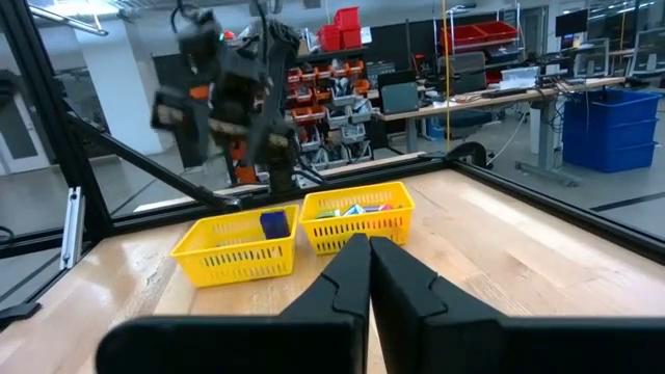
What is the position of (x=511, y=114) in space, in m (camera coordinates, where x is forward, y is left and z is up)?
(3.814, -2.020, 0.836)

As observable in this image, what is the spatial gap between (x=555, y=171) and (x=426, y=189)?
2593mm

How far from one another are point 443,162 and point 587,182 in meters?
2.444

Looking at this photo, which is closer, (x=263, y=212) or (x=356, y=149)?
(x=263, y=212)

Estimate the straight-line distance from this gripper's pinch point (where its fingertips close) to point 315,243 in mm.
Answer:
345

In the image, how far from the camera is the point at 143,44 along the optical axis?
4.210 m

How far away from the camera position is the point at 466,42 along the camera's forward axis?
3856 mm

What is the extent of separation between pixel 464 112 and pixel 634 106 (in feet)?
3.883

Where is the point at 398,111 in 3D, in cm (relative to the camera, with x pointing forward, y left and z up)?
(221.9, -42.0, 50.4)

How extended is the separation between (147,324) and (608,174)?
335.2cm

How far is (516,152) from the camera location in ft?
10.945

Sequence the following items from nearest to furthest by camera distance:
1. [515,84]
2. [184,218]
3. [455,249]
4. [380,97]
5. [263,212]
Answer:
[455,249] → [263,212] → [184,218] → [380,97] → [515,84]

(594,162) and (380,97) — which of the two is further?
(594,162)

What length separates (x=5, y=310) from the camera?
0.428 metres

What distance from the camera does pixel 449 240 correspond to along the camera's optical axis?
446 mm

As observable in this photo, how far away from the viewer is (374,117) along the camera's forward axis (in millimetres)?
2219

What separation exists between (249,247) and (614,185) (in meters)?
2.921

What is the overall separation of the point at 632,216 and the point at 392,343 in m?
2.565

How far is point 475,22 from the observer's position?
171.17 inches

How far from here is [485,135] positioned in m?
3.557

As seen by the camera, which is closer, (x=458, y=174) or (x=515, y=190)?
(x=515, y=190)

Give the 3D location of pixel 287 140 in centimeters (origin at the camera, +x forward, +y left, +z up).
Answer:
(49.8, 7.0, 7.0)

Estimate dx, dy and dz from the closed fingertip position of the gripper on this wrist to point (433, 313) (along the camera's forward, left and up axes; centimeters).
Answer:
(-5.1, -0.7, -0.3)

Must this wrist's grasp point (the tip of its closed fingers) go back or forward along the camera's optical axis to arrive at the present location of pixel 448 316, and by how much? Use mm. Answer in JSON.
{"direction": "back", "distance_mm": 52}

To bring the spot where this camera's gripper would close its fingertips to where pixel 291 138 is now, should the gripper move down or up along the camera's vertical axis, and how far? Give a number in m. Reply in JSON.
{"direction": "up", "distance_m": 0.091}

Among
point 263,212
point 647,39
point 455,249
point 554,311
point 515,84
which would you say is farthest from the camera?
point 647,39

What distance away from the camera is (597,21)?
14.079 ft
